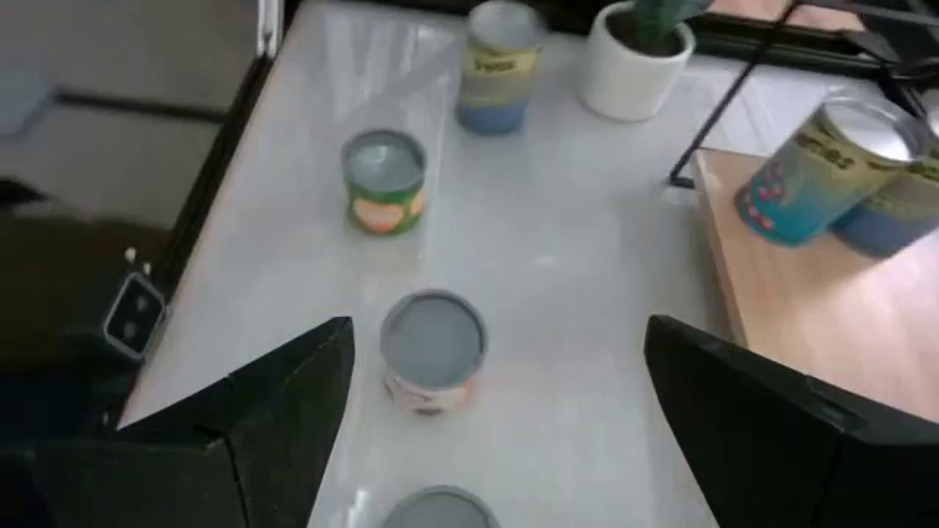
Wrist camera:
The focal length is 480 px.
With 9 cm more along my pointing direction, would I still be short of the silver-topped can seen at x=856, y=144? yes
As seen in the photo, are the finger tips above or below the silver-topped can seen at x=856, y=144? below
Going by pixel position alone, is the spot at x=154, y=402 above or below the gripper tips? below
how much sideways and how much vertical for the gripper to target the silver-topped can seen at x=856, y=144 23.5 cm right; 2.2 cm up
